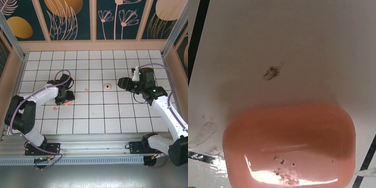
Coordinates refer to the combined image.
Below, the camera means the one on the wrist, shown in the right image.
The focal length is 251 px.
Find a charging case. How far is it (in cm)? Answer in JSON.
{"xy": [289, 152], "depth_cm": 11.0}
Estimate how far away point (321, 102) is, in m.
0.122
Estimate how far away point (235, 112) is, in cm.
12.1
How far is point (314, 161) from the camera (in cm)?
11.3
